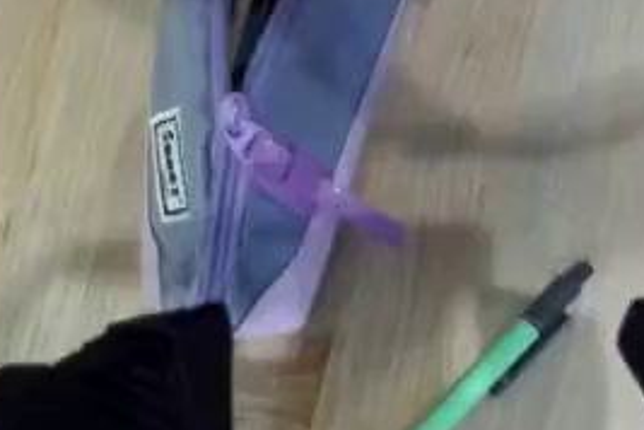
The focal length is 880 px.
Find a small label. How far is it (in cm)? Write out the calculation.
Location: (172, 182)
Opposite edges: (163, 111), (176, 221)
Size in pixels = √((176 − 163)² + (221 − 111)²) = 111 px
Physical size ≈ 4.0 cm
Distance from the camera = focal length × physical size ÷ size in pixels = 880 × 4.0 ÷ 111 = 31.7 cm
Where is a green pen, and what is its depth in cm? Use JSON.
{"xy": [488, 378], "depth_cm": 34.8}
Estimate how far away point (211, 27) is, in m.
0.275
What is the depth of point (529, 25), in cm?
36.4
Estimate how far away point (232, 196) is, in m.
0.278
